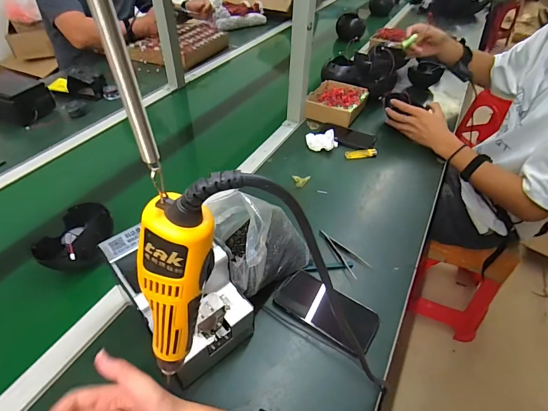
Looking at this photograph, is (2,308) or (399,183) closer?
(2,308)

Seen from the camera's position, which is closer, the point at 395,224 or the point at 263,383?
the point at 263,383

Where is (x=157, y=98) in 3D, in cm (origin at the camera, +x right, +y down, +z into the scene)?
(-38.2, -35.0, 109.2)

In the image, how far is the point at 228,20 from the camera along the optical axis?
1.514m

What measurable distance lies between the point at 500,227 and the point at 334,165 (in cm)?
49.4

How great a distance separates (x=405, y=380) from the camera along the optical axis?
1.167 m

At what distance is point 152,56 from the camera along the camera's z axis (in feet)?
4.006

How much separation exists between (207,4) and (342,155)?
952mm

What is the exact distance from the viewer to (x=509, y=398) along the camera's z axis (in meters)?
1.076

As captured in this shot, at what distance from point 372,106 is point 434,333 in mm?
840

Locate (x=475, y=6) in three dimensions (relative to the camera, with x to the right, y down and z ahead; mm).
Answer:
(1133, -1122, 1881)

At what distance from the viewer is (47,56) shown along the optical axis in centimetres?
194.4

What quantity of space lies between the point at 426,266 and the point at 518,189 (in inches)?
19.17

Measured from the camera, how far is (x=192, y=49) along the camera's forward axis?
1206mm

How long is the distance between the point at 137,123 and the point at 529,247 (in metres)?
1.885

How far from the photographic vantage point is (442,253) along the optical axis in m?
1.095

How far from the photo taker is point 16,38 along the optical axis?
182.8 cm

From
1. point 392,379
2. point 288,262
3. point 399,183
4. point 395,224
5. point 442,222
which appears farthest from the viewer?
point 392,379

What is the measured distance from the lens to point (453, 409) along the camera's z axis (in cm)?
110.1

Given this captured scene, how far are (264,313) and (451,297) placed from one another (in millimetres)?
1266

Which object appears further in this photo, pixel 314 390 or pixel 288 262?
pixel 288 262

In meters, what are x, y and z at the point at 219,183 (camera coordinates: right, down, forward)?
(-0.027, -0.011, 0.166)

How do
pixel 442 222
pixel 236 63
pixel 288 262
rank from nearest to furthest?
pixel 288 262 → pixel 442 222 → pixel 236 63
